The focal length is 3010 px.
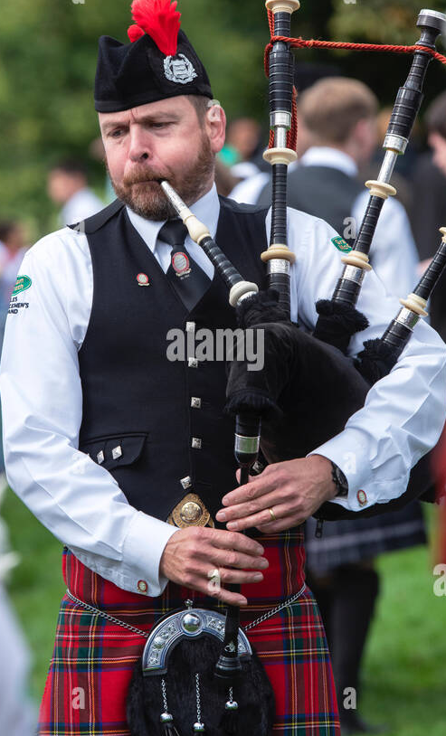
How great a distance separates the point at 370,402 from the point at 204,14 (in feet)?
95.3

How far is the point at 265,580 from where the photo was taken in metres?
5.20

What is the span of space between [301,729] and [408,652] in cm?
655

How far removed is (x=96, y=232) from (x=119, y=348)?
0.32 m

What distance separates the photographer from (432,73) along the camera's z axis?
71.1 feet

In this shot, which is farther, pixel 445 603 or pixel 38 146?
pixel 38 146

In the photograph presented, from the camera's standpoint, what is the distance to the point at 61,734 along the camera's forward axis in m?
5.17

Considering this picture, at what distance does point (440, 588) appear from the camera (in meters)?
12.0

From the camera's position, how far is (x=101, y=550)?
195 inches

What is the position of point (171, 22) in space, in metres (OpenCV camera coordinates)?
(-0.09, -0.60, 5.26)

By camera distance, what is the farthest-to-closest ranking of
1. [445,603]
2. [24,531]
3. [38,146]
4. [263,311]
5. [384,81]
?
[38,146]
[384,81]
[24,531]
[445,603]
[263,311]

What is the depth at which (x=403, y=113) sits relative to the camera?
5234 mm

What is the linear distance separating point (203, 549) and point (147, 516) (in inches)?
5.5

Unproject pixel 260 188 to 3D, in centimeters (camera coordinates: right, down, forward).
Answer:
(12, -57, 955)

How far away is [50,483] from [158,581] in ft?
0.81

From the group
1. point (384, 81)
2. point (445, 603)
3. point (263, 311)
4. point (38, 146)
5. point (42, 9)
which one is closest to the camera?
point (263, 311)

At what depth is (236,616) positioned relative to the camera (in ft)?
16.3

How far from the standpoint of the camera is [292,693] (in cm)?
517

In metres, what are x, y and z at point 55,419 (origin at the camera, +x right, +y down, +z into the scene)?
(-0.28, 0.09, 5.09)

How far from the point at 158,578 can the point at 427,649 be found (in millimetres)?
6883

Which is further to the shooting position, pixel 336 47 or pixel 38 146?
pixel 38 146

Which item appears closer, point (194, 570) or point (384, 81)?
point (194, 570)

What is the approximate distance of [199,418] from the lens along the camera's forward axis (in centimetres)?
509
